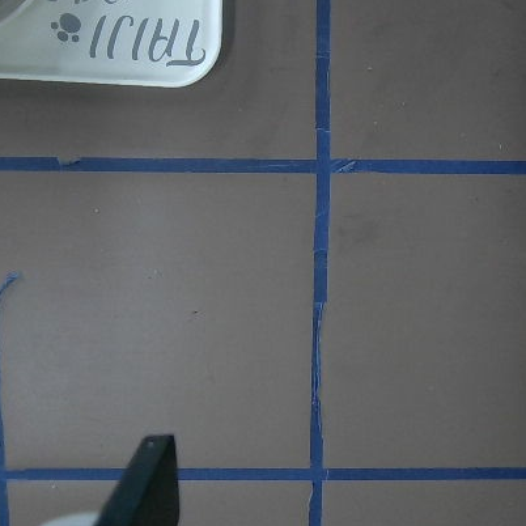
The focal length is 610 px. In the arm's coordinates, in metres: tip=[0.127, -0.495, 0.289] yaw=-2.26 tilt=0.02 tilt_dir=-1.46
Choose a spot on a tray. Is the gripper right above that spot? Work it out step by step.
Tray: pixel (128, 9)
Where the gripper would land: (325, 274)
Error right in the image ≈ -0.134 m
Error up in the image ≈ 0.190 m
Image right, in the arm's axes = (cos(yaw), sin(yaw)) = (cos(-2.26), sin(-2.26)) = (-0.636, -0.772)
Image up, in the arm's axes = (-sin(yaw), cos(yaw)) = (0.772, -0.636)
Move = error right × image right + error up × image up = -0.134 × (-0.636, -0.772) + 0.190 × (0.772, -0.636) = (0.232, -0.017) m
Goal = tip + move = (0.127, -0.495) + (0.232, -0.017) = (0.359, -0.512) m
Distance to move = √(0.232² + (-0.017)²) = 0.233 m
Lined up (within 0.02 m)? 0.233 ≥ 0.02, so no
